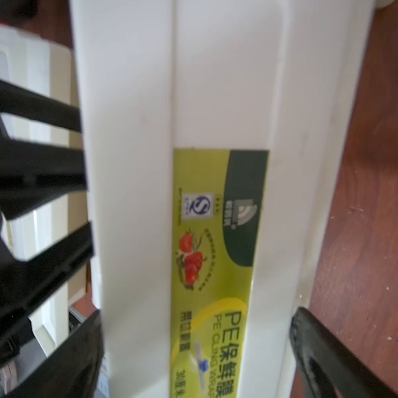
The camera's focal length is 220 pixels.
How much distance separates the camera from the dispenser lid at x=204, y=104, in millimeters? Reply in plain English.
In camera coordinates, the dispenser lid at x=204, y=104 has a depth of 60 millimeters.

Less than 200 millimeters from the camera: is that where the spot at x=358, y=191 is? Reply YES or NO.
YES

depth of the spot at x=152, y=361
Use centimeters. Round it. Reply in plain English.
The spot at x=152, y=361 appears at a camera distance of 8 centimeters.

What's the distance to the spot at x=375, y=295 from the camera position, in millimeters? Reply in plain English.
The spot at x=375, y=295 is at a depth of 151 millimeters.

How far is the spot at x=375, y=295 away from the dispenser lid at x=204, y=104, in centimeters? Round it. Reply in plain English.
The distance separating the spot at x=375, y=295 and the dispenser lid at x=204, y=104 is roughly 17 centimeters.

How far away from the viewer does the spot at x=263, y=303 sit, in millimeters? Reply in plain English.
The spot at x=263, y=303 is at a depth of 83 millimeters.

